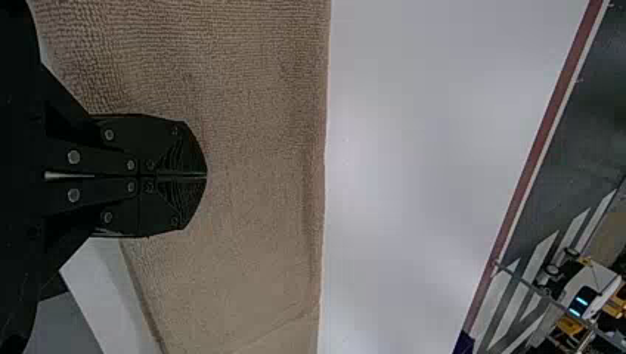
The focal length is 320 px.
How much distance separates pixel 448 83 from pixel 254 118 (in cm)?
21.1

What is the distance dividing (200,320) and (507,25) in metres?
0.421

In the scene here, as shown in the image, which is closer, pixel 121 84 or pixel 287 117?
pixel 121 84

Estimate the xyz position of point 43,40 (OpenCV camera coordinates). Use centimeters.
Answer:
(-12.8, -6.4, 15.0)

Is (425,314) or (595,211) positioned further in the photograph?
(595,211)

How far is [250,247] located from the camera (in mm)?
273

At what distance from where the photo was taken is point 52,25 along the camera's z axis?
0.149 metres

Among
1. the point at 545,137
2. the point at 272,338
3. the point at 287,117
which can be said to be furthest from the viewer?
the point at 545,137

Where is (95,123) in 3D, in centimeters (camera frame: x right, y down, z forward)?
(-8.9, -2.2, 13.0)

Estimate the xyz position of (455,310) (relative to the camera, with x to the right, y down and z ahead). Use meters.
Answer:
(0.294, 0.280, 0.657)

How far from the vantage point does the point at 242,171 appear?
236mm

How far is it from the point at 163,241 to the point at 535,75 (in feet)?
1.548

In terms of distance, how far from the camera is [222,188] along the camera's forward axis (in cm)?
23.4

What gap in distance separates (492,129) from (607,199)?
238.69 inches

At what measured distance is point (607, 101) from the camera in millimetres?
3027

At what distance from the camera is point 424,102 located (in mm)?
316

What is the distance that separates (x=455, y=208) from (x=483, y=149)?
3.57 inches

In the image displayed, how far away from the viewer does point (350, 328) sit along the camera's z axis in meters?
0.441

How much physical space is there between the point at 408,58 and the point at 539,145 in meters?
2.948

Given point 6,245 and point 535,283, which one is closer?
point 6,245

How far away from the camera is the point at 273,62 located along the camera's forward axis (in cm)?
21.2

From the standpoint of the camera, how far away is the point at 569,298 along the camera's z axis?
4.192m

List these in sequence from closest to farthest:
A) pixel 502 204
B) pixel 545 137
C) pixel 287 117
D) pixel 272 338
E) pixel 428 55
pixel 287 117, pixel 428 55, pixel 272 338, pixel 502 204, pixel 545 137
